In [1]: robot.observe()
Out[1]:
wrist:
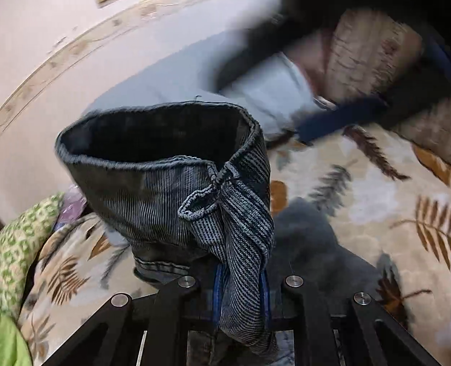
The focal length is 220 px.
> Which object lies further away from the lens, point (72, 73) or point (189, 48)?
Point (72, 73)
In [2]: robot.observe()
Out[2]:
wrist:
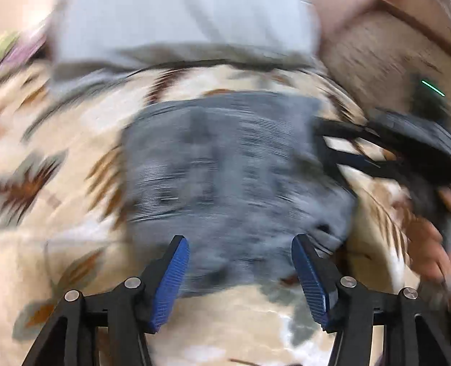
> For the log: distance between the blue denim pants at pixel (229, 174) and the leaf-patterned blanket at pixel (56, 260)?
8.2 inches
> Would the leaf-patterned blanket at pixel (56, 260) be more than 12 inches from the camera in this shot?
No
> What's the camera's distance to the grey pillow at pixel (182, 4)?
12.8 inches
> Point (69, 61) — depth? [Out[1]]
24.5 inches
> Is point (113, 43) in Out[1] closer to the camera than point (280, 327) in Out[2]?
No
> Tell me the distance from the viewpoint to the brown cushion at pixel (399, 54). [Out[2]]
14.6 inches
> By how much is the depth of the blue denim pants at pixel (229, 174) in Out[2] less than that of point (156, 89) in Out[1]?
12.7 inches
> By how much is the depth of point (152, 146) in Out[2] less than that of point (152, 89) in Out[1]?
12.1 inches
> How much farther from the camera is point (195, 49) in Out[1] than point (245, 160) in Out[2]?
13.4 inches
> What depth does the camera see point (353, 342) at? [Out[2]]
1.8 inches
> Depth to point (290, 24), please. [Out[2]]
16.4 inches
